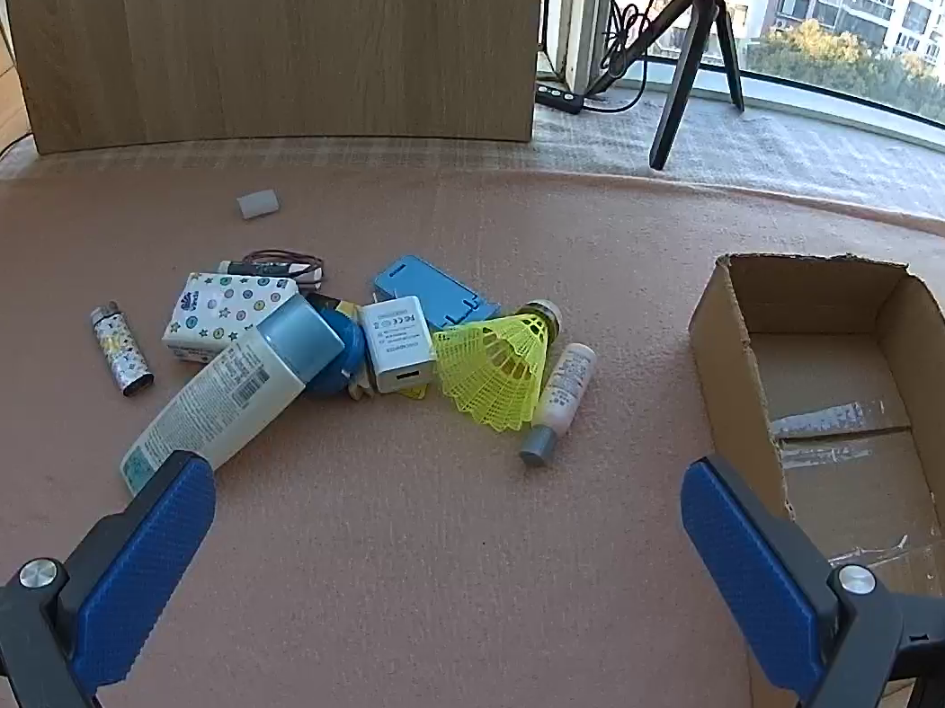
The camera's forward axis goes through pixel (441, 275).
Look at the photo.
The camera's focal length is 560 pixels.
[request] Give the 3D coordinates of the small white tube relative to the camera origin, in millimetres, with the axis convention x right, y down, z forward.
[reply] (59, 54, 277)
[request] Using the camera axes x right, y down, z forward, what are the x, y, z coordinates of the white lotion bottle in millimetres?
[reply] (-106, 47, 261)
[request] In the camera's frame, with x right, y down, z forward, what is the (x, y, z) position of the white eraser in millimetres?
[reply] (-144, -72, 406)
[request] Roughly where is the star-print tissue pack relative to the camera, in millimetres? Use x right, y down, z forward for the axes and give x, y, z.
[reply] (-129, 7, 310)
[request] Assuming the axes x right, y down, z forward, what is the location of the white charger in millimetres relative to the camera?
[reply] (-26, 25, 300)
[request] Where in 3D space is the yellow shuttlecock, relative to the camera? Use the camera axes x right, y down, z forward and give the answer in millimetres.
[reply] (27, 34, 277)
